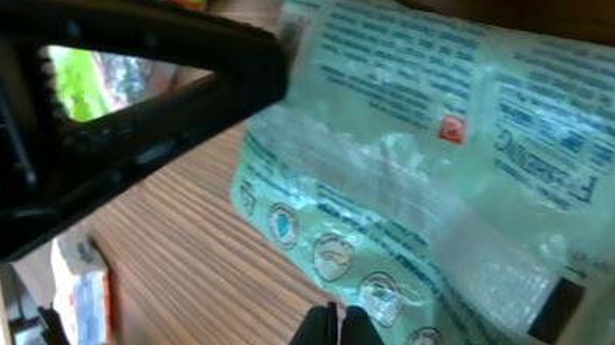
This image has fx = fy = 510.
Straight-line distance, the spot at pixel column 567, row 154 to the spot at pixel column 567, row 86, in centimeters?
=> 1.1 centimetres
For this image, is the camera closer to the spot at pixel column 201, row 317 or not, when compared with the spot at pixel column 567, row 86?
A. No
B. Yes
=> A
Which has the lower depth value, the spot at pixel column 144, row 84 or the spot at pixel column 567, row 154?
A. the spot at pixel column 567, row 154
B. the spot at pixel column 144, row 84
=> A
